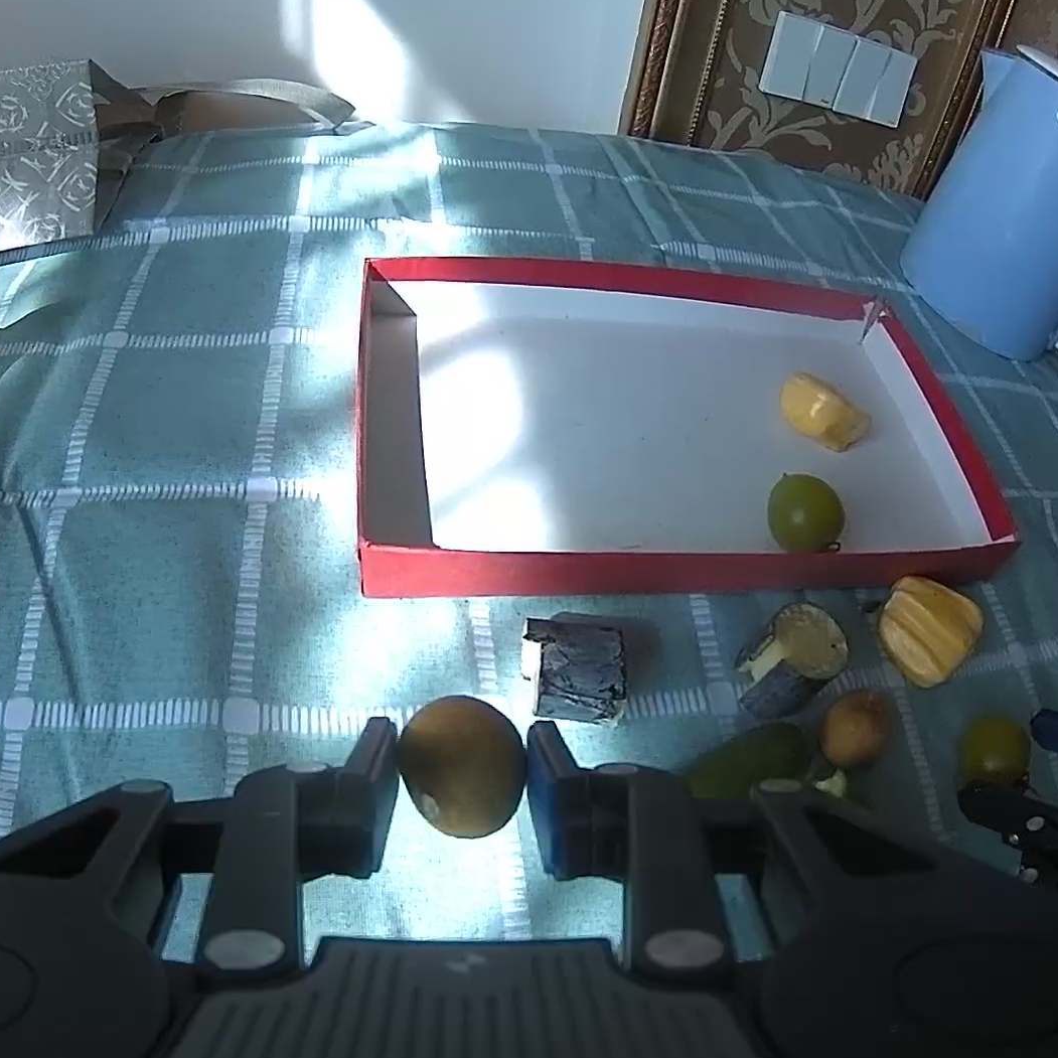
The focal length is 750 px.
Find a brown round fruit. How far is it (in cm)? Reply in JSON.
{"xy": [464, 765], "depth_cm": 13.5}
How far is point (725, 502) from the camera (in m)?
0.329
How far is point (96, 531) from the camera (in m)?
0.288
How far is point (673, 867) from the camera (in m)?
0.074
